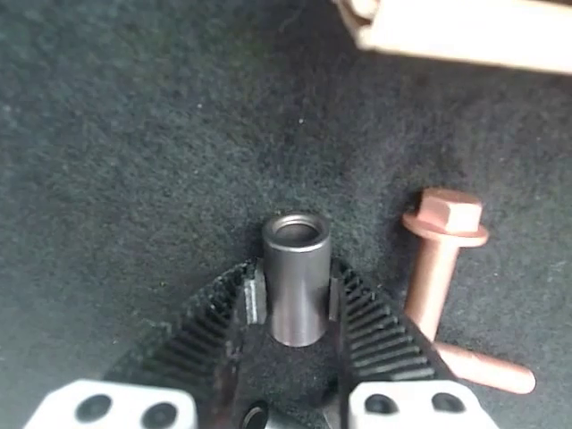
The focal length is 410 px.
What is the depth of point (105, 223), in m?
0.12
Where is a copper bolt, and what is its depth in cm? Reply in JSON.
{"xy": [440, 259], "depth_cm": 10.8}
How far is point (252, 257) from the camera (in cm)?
12.4
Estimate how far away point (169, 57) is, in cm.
9.7
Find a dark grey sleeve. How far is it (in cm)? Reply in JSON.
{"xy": [295, 273], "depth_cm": 10.7}
